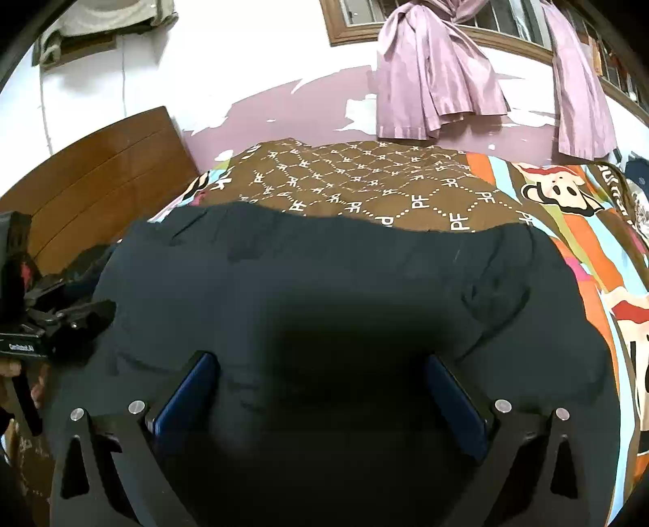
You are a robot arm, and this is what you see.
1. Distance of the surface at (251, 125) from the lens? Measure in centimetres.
87.9 centimetres
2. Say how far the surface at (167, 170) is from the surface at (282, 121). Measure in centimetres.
55.5 centimetres
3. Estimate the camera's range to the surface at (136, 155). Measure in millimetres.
714 millimetres
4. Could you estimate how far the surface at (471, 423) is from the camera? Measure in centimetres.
6.3 centimetres
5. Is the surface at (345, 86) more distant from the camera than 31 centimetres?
yes
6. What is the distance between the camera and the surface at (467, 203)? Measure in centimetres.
28.2 centimetres
